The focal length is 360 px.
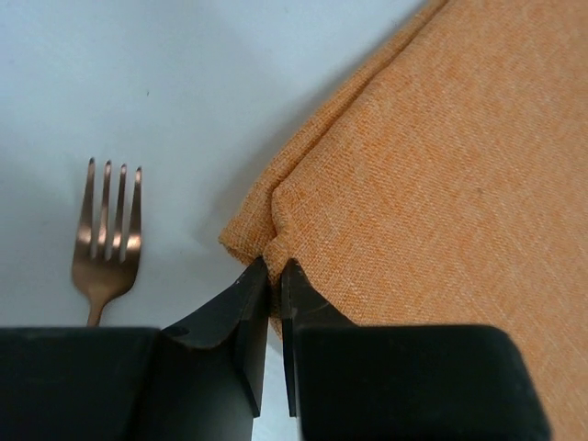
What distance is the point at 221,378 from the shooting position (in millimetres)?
50

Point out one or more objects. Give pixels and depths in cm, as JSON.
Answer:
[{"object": "copper fork", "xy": [106, 230], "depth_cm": 15.3}]

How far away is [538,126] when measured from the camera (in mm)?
213

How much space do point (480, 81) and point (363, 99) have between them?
79 mm

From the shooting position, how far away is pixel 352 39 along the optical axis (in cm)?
19.0

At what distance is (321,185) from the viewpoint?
0.17m

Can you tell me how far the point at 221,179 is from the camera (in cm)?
17.1

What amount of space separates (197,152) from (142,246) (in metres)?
0.05

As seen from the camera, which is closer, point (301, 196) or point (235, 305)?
point (235, 305)

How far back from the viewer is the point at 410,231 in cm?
18.4

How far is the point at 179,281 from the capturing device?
0.545 ft

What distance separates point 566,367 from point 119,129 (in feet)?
0.93

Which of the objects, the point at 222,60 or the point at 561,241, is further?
the point at 561,241

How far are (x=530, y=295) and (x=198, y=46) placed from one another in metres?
0.23

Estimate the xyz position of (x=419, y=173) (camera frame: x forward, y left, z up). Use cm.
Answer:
(18.7, -6.4, 2.7)

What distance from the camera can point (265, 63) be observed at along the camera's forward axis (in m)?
0.18

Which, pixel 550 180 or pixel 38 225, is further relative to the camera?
pixel 550 180

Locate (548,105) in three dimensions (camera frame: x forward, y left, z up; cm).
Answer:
(21.5, -15.3, 7.3)
